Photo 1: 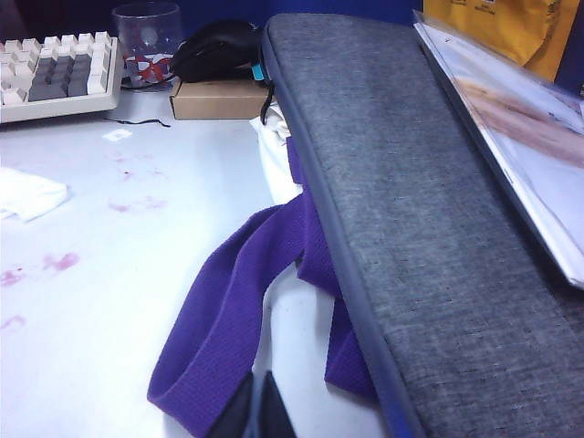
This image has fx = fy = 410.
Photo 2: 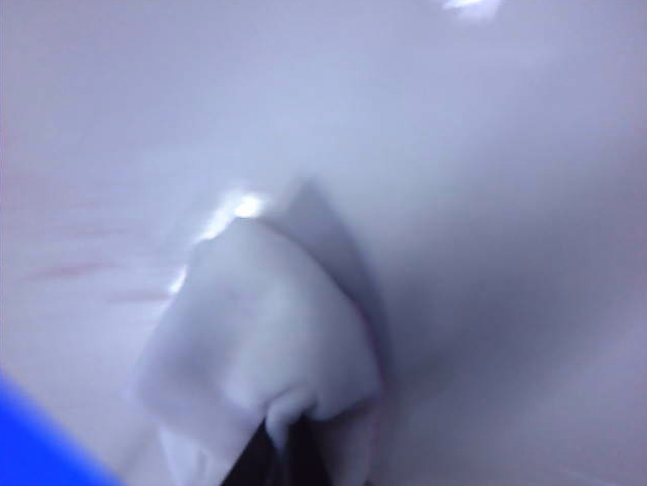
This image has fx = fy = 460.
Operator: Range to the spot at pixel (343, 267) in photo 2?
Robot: Approximately 106 mm.
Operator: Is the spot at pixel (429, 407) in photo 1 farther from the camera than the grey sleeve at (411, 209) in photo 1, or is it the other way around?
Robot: The grey sleeve at (411, 209) in photo 1.
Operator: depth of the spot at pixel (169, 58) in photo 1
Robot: Approximately 531 mm.
